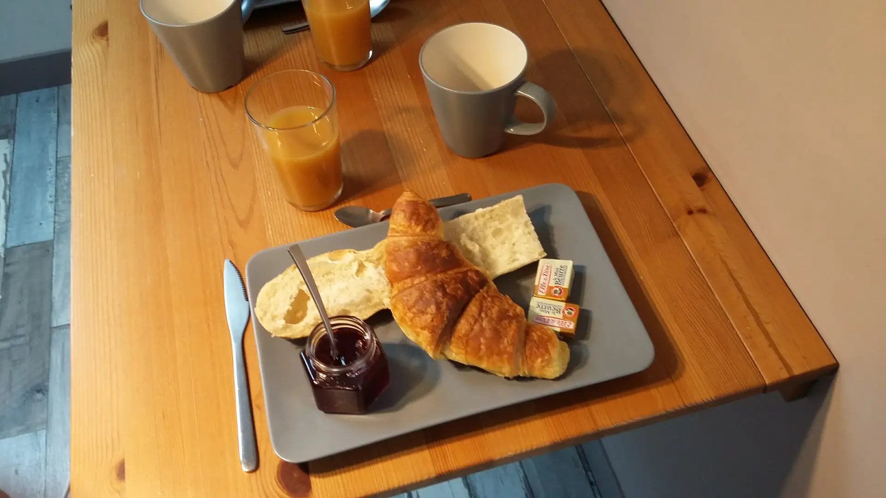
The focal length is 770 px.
Roughly how far is the spoon @ <377, 216> from the croissant @ <459, 301> in the actual scene in inches? The straight-line distance between the spoon @ <377, 216> and the croissant @ <459, 301> is 5.6 inches.
distance from camera to the glass of orange juice @ <299, 135> in inches? Measured from the camera, the glass of orange juice @ <299, 135> is 25.5 inches away.
between the croissant @ <459, 301> and the spoon @ <377, 216> which is further from camera Looking at the croissant @ <459, 301> and the spoon @ <377, 216>, the one further back is the spoon.
What's the length of the vector from the glass of orange juice @ <299, 135> to the butter knife @ <240, 364> in inches? distance from the glass of orange juice @ <299, 135> to the butter knife @ <240, 364> is roughly 7.7 inches
i need the depth for the butter knife @ <240, 364>
Report lengths in inches. The z-distance from the camera to the butter knife @ <240, 364> is 23.2 inches.
